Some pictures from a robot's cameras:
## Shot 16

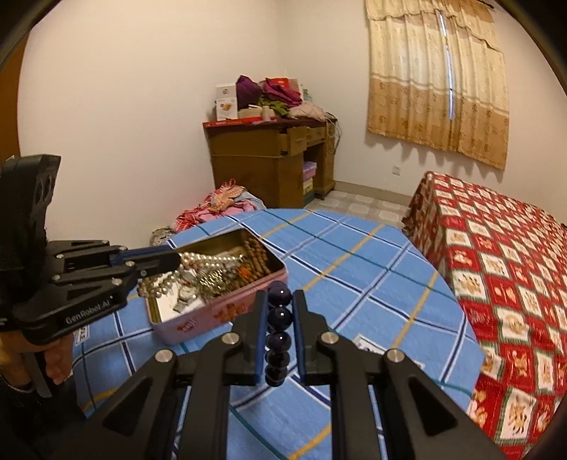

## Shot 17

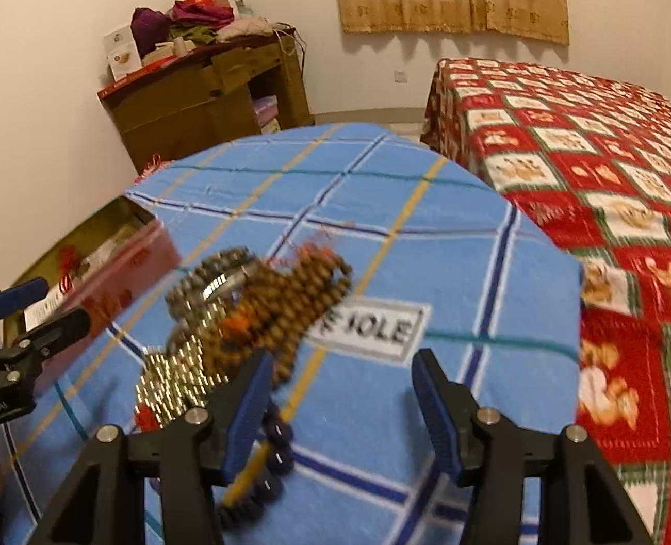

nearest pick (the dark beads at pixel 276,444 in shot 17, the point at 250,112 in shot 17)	dark beads at pixel 276,444 in shot 17
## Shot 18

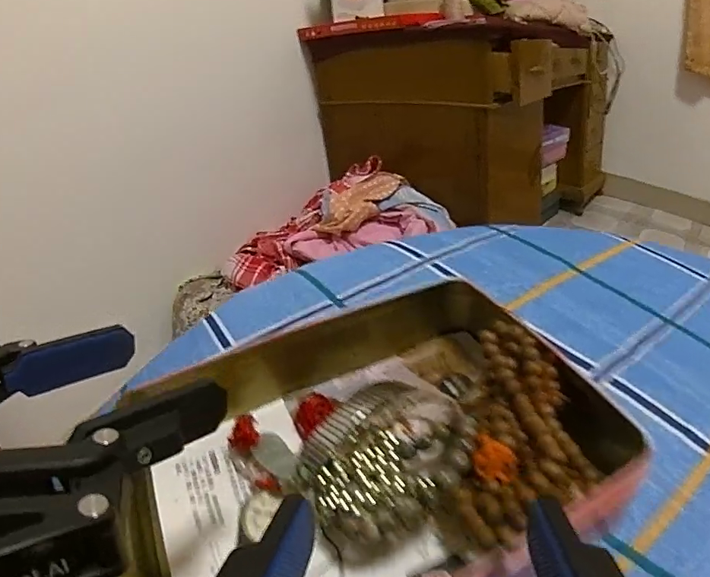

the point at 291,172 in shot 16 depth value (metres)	1.37
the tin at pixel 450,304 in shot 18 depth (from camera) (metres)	0.26
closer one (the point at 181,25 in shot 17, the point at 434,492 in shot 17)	point at 434,492 in shot 17
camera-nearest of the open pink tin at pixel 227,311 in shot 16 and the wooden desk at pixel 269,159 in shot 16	open pink tin
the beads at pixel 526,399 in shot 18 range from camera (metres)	0.18
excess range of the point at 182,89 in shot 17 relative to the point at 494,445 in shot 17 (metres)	0.93
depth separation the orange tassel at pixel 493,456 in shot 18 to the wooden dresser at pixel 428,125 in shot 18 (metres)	1.02
